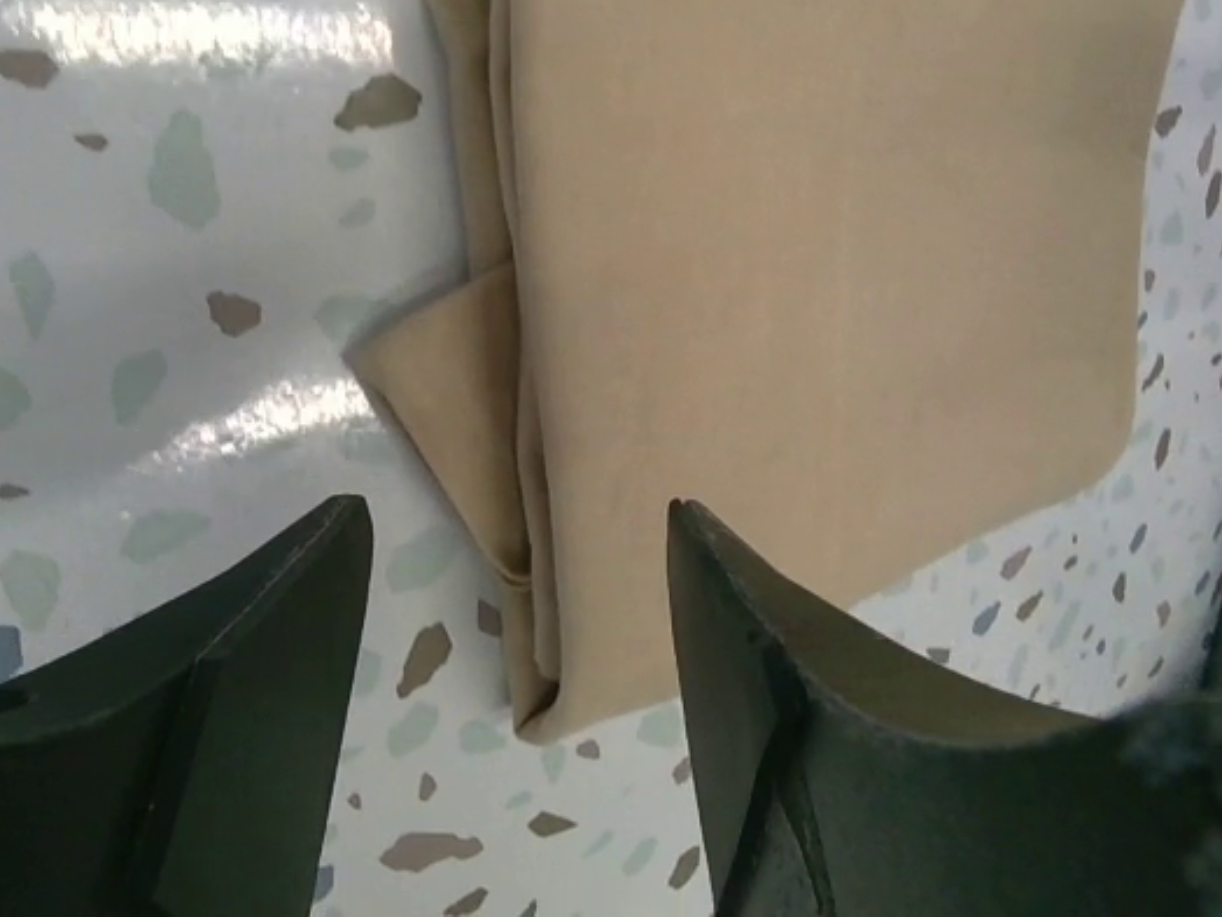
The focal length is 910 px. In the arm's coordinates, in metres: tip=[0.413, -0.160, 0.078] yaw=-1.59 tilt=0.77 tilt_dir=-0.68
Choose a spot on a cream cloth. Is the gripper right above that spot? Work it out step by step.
Cream cloth: at (833, 75)
Where the gripper would land: (371, 408)
Offset right in the picture ≈ 0.111 m
Offset up in the picture ≈ 0.074 m
Picture right, in the arm's axes = (cos(yaw), sin(yaw)) = (cos(-1.59), sin(-1.59)) = (-0.019, -1.000)
Picture up, in the arm's axes = (-sin(yaw), cos(yaw)) = (1.000, -0.019)
Move = offset right × picture right + offset up × picture up = 0.111 × (-0.019, -1.000) + 0.074 × (1.000, -0.019) = (0.072, -0.112) m
Target = tip + move = (0.413, -0.160) + (0.072, -0.112) = (0.485, -0.272) m
Distance to move = √(0.072² + (-0.112)²) = 0.133 m
Lined up (within 0.02 m)? 0.133 ≥ 0.02, so no
